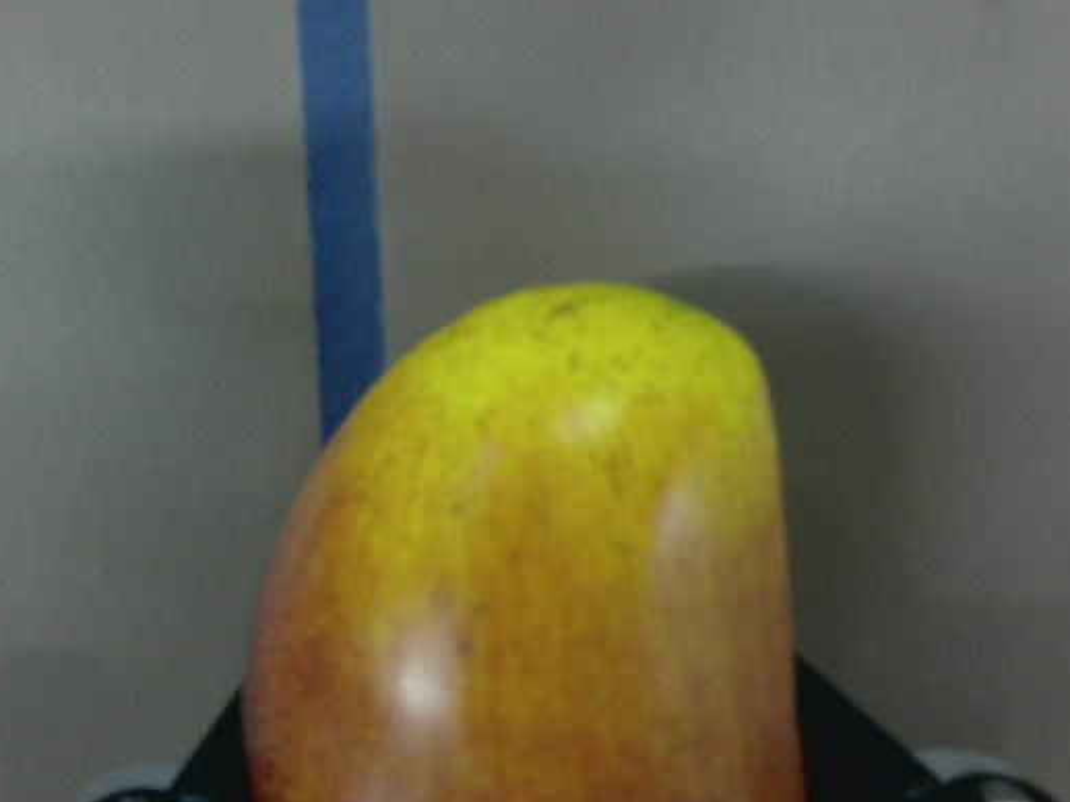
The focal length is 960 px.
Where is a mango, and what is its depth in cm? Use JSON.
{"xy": [531, 554], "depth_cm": 9.2}
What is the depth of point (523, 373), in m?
0.099
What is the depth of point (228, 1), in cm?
13.3
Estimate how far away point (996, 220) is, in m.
0.135
